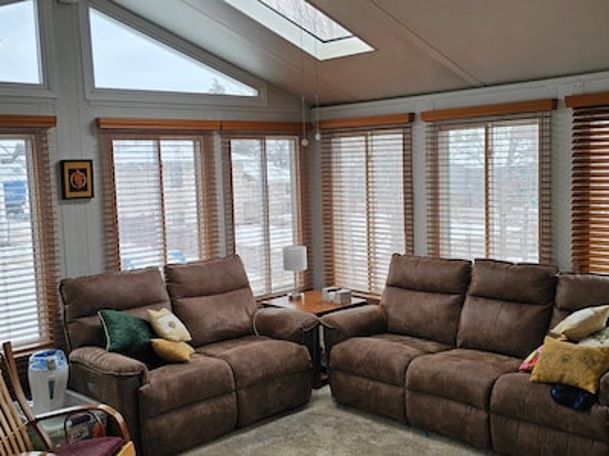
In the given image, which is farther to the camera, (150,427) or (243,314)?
(243,314)

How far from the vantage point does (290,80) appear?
5897mm

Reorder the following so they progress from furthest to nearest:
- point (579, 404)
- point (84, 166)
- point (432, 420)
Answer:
1. point (84, 166)
2. point (432, 420)
3. point (579, 404)

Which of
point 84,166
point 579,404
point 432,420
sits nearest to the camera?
point 579,404

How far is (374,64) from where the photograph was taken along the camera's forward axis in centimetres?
518

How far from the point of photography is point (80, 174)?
16.2 feet

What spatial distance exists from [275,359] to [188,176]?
5.95 ft

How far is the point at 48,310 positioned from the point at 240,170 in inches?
78.1

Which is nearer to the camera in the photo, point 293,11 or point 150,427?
point 150,427

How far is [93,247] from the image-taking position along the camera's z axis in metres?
5.09

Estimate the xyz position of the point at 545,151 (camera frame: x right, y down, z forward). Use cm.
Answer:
(166, -53, 484)

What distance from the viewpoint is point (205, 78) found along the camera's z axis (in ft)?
18.8

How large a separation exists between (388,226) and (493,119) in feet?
4.35

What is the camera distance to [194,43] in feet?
18.3

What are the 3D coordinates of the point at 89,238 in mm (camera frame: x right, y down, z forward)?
(-1566, 78, 5057)

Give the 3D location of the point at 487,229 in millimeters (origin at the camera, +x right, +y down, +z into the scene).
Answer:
(1369, 11, 5250)

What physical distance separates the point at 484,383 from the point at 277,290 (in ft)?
8.85

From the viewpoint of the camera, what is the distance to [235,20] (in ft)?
16.4

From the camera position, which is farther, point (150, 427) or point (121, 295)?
point (121, 295)

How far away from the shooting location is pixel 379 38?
4.73 m

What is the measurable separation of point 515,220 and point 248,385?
7.37ft

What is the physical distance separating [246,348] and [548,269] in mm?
2019

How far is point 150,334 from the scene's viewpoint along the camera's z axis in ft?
14.8
